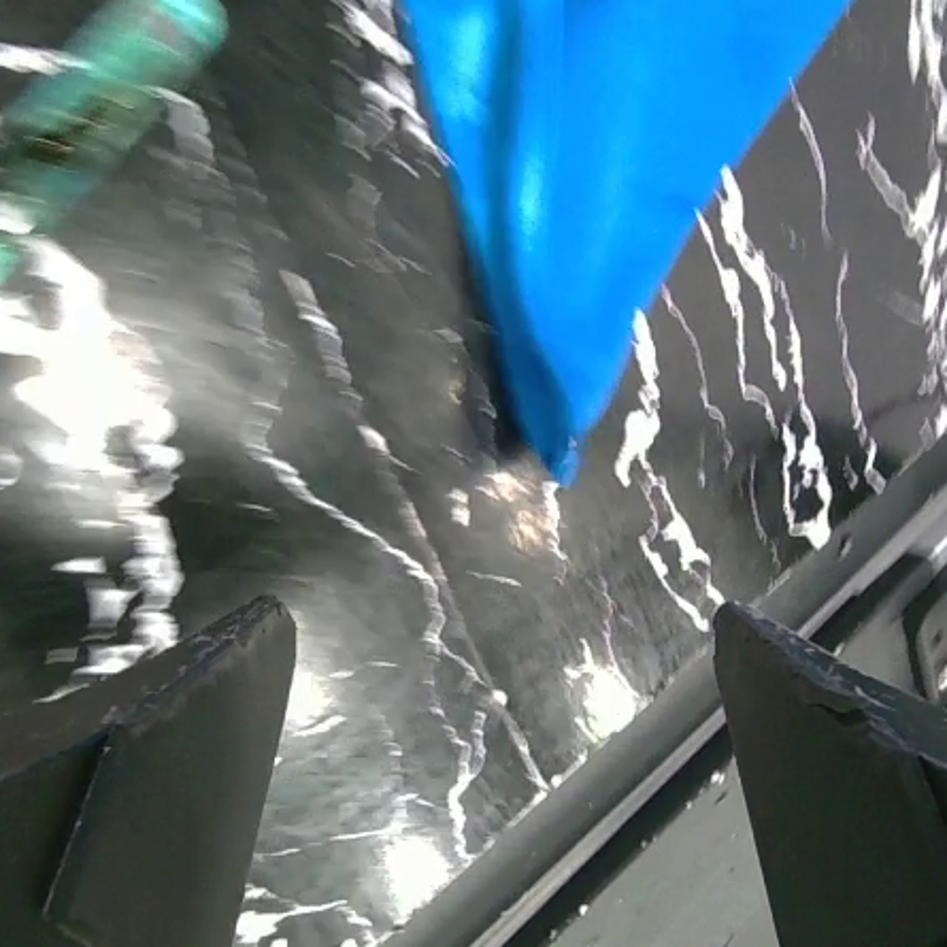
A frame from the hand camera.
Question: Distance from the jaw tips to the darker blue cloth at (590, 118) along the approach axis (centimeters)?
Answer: 13.9

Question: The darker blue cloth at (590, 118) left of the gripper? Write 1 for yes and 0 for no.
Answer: 0

